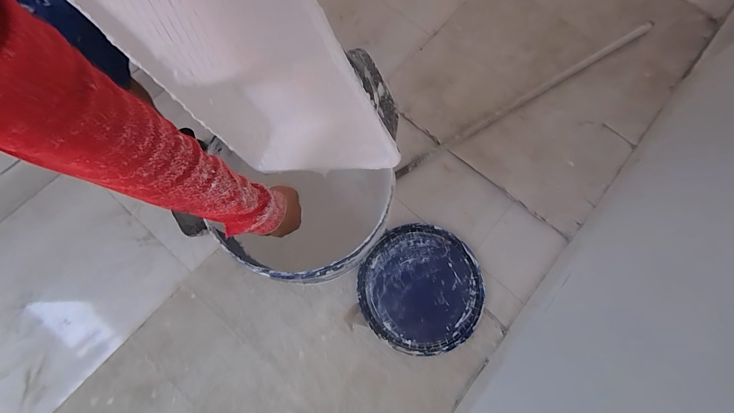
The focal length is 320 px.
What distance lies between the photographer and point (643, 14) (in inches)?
42.61

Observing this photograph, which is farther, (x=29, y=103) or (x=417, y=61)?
(x=417, y=61)

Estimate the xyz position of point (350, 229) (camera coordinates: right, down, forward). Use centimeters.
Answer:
(-4.7, 6.6, 91.0)

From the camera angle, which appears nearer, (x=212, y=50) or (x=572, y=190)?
(x=212, y=50)

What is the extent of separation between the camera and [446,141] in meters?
0.913

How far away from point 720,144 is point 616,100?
13.49 inches

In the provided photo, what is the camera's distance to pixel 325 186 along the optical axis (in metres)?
0.921

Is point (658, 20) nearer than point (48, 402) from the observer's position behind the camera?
No

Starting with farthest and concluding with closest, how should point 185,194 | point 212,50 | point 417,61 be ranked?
point 417,61 > point 212,50 > point 185,194

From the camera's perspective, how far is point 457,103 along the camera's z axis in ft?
3.132

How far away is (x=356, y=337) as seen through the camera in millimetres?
783

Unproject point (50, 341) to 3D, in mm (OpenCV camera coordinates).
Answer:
(-742, 317, 748)

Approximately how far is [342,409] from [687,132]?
1450mm

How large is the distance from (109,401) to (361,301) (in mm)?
609

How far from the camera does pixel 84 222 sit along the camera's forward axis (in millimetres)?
827

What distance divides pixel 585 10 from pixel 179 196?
4.376ft

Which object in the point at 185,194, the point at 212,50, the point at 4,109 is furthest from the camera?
the point at 212,50

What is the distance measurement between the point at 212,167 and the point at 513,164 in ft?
2.693

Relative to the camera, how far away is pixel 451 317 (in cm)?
78.5

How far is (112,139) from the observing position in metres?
0.236

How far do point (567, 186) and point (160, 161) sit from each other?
0.977 metres

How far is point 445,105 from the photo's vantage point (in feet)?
3.122

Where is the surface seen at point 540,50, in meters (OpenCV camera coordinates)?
(0.546, -0.492, 1.005)
